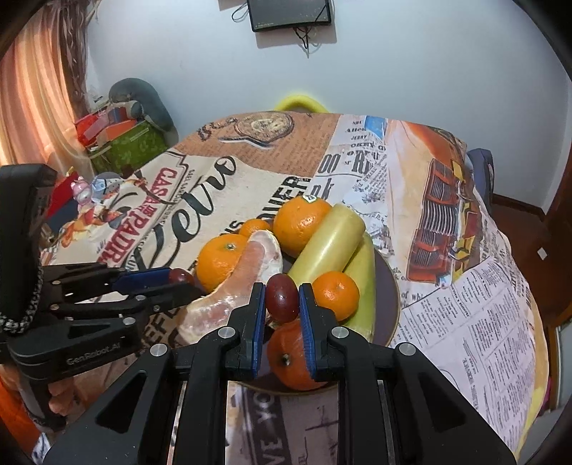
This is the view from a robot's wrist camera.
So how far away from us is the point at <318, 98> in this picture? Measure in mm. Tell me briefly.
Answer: Roughly 1002 millimetres.
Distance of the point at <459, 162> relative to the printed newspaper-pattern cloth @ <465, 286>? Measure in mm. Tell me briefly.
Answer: Roughly 287 millimetres in a straight line.
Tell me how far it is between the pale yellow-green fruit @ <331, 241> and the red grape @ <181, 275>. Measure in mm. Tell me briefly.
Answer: Best guess: 121 millimetres.
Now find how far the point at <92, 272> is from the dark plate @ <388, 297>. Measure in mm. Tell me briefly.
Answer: It comes to 250 millimetres.
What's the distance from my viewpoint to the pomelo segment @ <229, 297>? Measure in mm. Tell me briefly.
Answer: About 153 millimetres.
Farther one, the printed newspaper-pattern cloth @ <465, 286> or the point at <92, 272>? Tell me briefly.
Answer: My answer is the printed newspaper-pattern cloth @ <465, 286>.
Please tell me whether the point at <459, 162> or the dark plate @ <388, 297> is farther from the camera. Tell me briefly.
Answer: The point at <459, 162> lies farther out.
